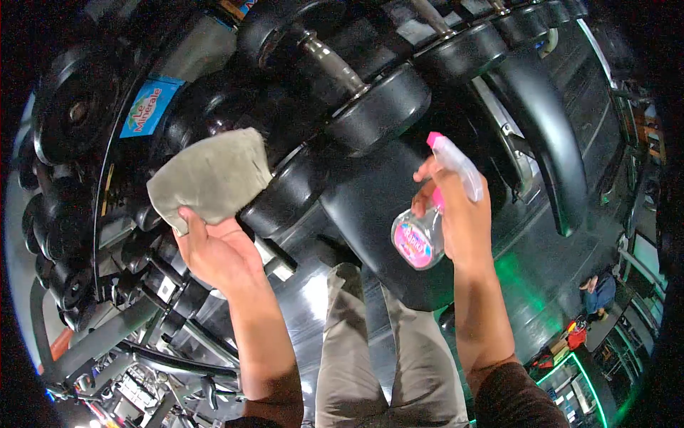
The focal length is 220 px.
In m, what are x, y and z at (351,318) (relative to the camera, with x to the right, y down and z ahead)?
(0.039, 0.320, 0.699)

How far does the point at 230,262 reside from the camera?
0.711 ft

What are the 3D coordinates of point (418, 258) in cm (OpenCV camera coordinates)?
(11.1, 4.7, 29.2)

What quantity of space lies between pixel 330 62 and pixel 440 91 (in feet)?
1.842

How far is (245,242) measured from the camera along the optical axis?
10.24 inches

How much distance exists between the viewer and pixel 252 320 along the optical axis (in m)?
0.239

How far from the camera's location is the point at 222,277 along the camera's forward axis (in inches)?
8.37

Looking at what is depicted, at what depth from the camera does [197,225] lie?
0.219m

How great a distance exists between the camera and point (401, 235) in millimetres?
305

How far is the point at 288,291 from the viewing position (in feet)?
3.757

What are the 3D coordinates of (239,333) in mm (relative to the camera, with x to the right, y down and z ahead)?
(-131, 142, 240)

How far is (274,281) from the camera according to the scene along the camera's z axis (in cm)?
108.9

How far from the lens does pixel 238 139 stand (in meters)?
0.238
